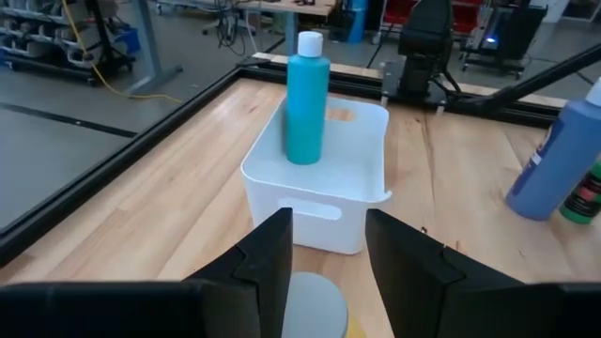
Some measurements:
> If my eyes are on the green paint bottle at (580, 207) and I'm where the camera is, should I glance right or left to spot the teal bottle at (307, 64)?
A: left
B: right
A
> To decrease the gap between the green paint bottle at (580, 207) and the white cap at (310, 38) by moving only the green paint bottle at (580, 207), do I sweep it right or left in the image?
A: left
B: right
A
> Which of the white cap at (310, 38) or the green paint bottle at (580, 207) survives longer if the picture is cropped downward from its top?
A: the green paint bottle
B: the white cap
A
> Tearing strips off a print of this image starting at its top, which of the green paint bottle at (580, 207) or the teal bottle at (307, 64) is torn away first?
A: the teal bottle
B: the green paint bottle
A
